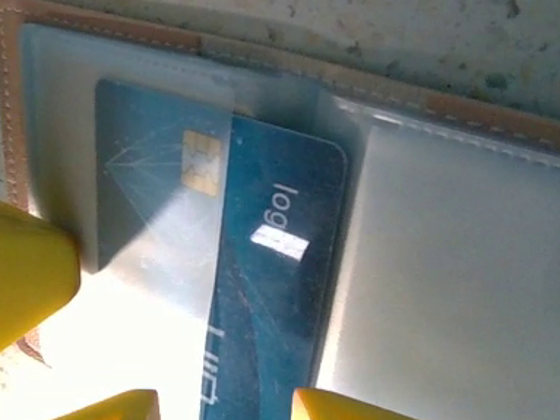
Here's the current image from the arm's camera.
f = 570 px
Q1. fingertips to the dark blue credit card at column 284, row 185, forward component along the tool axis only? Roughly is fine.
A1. Along the gripper's pointing direction, the dark blue credit card at column 284, row 185 lies ahead of the fingertips by 2cm.

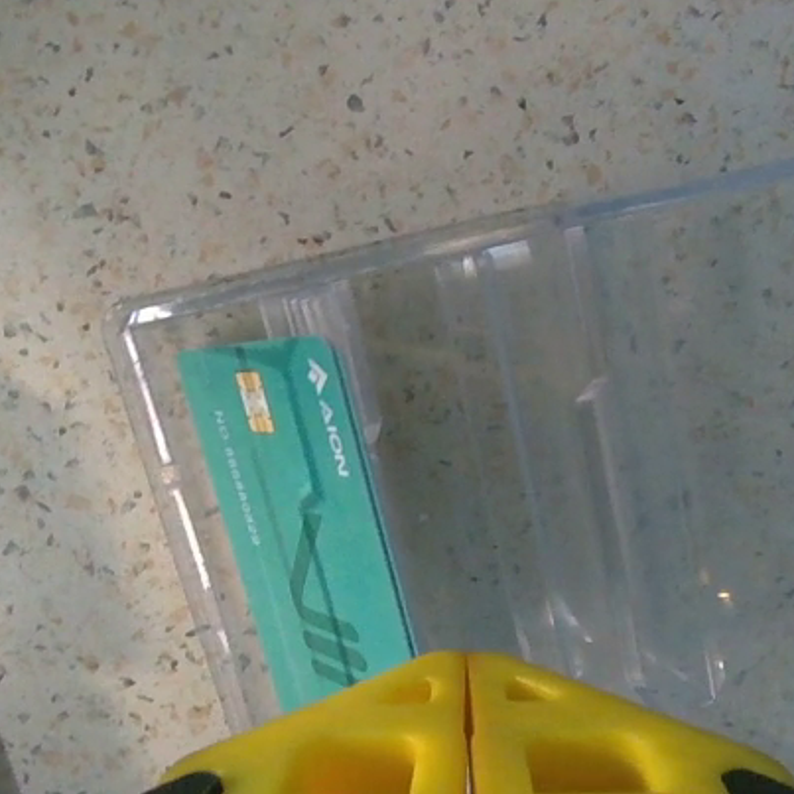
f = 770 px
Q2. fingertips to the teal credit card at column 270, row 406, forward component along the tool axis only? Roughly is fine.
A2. Along the gripper's pointing direction, the teal credit card at column 270, row 406 lies ahead of the fingertips by 4cm.

